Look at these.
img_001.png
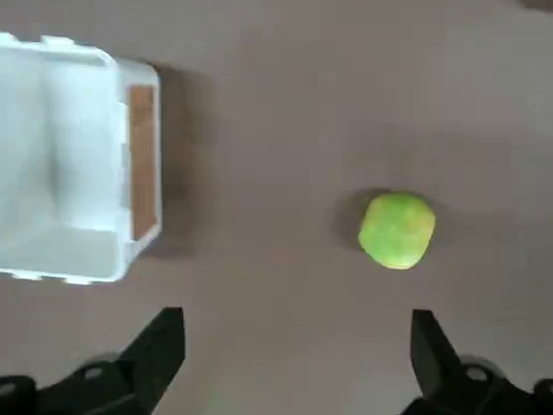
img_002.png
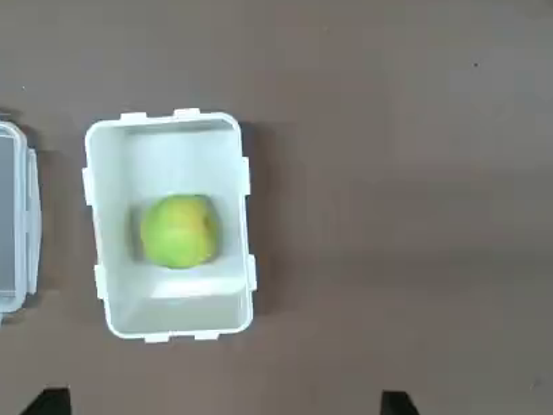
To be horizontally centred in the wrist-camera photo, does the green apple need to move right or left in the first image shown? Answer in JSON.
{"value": "left"}
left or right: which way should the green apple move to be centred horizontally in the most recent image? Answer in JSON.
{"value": "right"}
